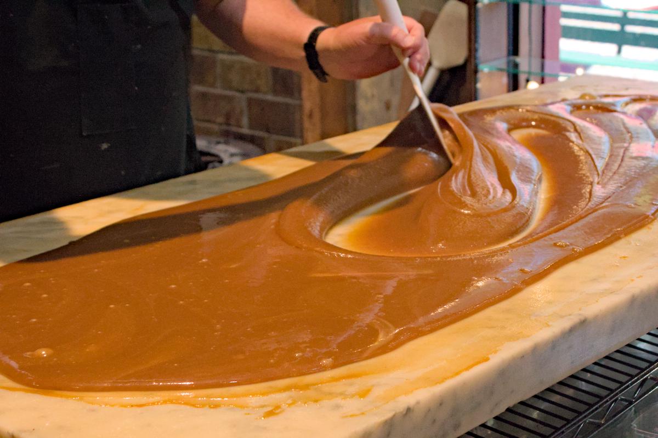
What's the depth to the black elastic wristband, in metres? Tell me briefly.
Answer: It's roughly 1.53m from the lens.
